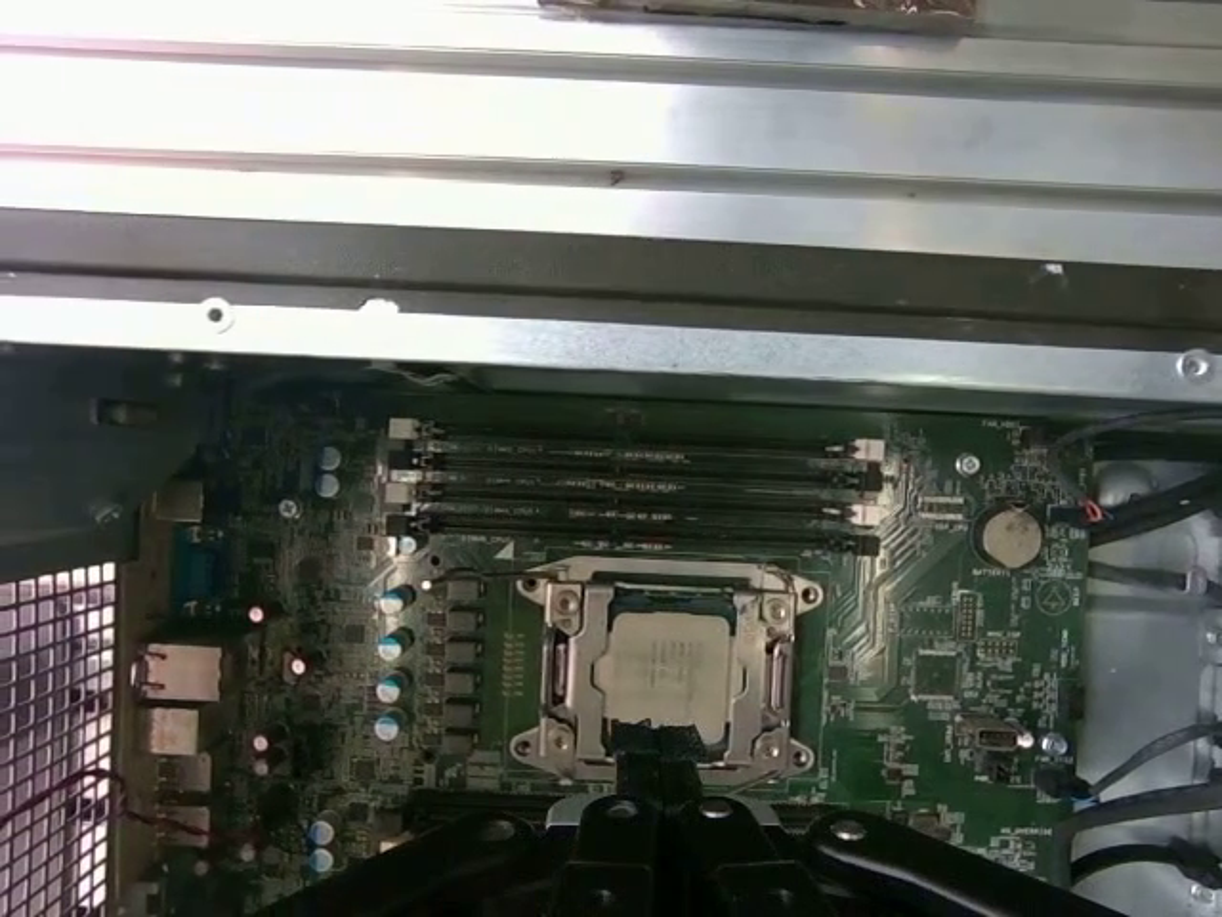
Operator: The round coin battery at [1005, 535] — how wide is it in reality? (Unit: inches) Number only.
Robot: 0.9
Operator: I want to know how far the cpu at [667, 667] is from the camera. (Unit: inches) Number only.
Robot: 9.9
Operator: the depth at the round coin battery at [1005, 535]? (Unit: inches) Number only.
Robot: 10.0
